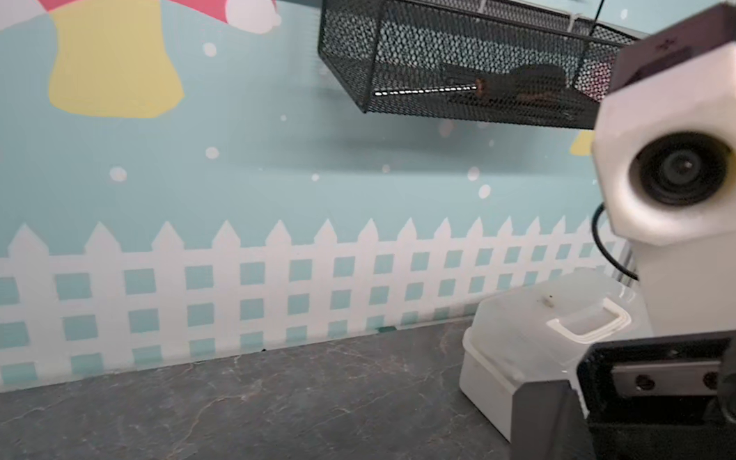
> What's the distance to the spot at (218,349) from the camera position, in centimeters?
Roughly 63.9 centimeters
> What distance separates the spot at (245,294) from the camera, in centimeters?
Roughly 62.2 centimeters
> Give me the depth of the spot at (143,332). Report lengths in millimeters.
Roughly 593 millimeters
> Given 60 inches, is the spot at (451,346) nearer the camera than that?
Yes
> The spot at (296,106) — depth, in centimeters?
Roughly 55.4 centimeters
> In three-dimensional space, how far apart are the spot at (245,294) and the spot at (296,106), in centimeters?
Roughly 23.1 centimeters
